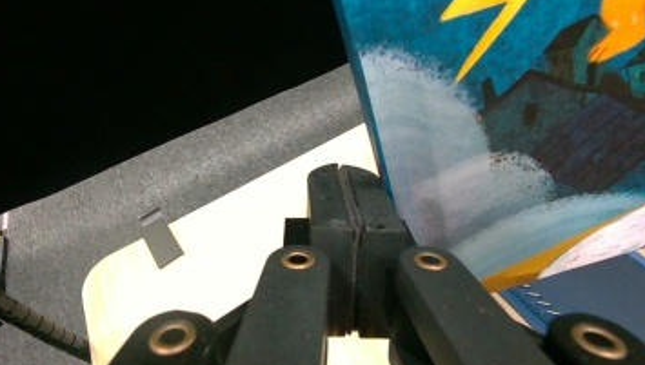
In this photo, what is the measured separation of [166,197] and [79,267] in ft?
0.997

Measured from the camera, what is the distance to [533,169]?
0.113 m

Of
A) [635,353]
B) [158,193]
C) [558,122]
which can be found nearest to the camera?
[635,353]

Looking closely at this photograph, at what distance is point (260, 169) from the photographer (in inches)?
47.93

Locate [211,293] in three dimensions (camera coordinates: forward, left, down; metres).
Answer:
(0.278, 0.078, 0.078)

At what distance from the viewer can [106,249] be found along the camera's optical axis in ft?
3.627

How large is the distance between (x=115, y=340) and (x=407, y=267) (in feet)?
0.868

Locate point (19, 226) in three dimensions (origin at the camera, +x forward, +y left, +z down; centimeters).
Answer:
(120.6, 96.3, 13.9)

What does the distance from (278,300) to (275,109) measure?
1362 mm

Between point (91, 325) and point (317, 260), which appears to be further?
point (91, 325)

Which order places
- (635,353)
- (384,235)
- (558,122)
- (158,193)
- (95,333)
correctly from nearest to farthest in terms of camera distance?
(635,353) < (384,235) < (558,122) < (95,333) < (158,193)

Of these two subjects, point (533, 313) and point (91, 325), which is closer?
point (533, 313)

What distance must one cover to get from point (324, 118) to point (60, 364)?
3.239 ft

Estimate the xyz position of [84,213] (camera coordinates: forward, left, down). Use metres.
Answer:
(1.201, 0.745, 0.097)

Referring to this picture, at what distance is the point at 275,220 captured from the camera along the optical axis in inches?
12.23

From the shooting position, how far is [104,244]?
1119mm

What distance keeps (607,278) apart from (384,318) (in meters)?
0.229

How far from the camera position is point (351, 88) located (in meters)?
1.405

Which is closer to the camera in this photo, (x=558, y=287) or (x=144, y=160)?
(x=558, y=287)

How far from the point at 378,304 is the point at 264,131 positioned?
126.8cm

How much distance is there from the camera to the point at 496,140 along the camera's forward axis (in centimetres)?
9.7

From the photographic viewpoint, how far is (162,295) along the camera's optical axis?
28.2cm

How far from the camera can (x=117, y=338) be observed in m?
0.266
